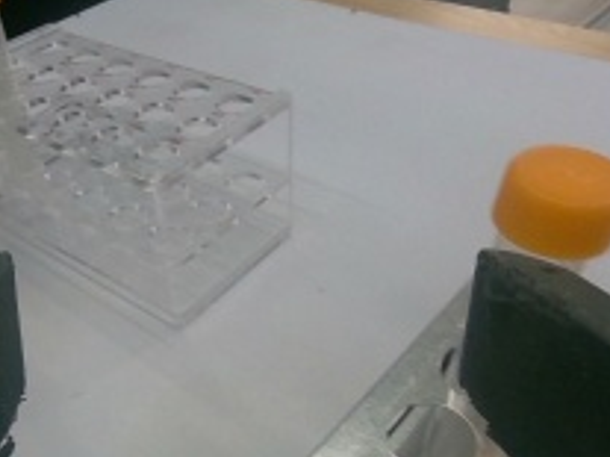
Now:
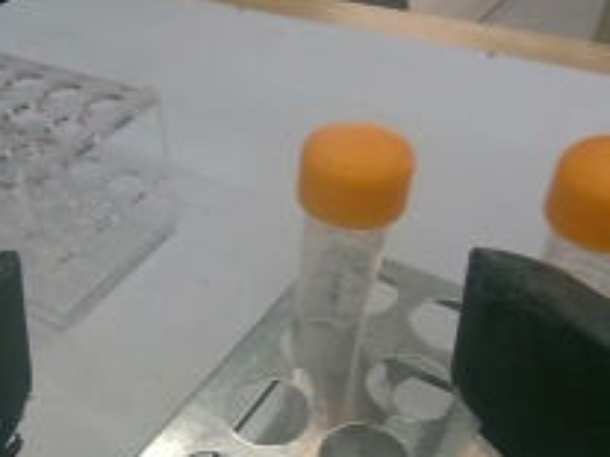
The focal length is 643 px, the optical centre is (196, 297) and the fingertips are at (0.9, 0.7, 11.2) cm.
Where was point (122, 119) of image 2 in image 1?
[254, 122]
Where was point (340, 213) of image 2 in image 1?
[544, 241]
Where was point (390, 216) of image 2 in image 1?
[600, 247]
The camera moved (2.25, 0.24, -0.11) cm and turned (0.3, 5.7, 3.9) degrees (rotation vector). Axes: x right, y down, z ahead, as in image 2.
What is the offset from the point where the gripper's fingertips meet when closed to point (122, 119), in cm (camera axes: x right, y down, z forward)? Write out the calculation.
Match in image 1: (254, 122)
Lens distortion: small
Without the rotation = (254, 122) rotated by (-0.3, -5.7, -3.9) degrees = (178, 125)
Shift in x = 178 - 122 = 56 px
Pixels from centre = 178 - 196 = -18 px
Depth = (focal length * move right - pixels from centre * move ahead) / shift = (643 * 2.25 - (-18) * (-0.11)) / 56 = (1446.75 - 1.98) / 56 = 1444.77 / 56 = 25.8 cm
Right of the camera = (x - centre x) * depth / focal length = (122 - 196) * 25.8 / 643 = -3.0 cm
Down from the camera = (y - centre y) * depth / focal length = (119 - 297) * 25.8 / 643 = -7.1 cm
Offset = (right, down, depth) - fingertips = (-3.0, -7.1, 25.8) - (0.9, 0.7, 11.2) = (-3.9, -7.8, 14.6) cm
Between the fingers? no
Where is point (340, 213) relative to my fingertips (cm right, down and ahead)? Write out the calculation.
Match in image 1: (544, 241)
Lens distortion: small
Without the rotation = (544, 241) rotated by (-0.3, -5.7, -3.9) degrees = (461, 227)
Shift in x = 461 - 340 = 121 px
Pixels from centre = 461 - 196 = 265 px
Depth = (focal length * move right - pixels from centre * move ahead) / shift = (643 * 2.25 - 265 * (-0.11)) / 121 = (1446.75 - (-29.15)) / 121 = 1475.9 / 121 = 12.2 cm
Right of the camera = (x - centre x) * depth / focal length = (340 - 196) * 12.2 / 643 = 2.7 cm
Down from the camera = (y - centre y) * depth / focal length = (213 - 297) * 12.2 / 643 = -1.6 cm
Offset = (right, down, depth) - fingertips = (2.7, -1.6, 12.2) - (0.9, 0.7, 11.2) = (1.8, -2.3, 1.0) cm
Between the fingers? no
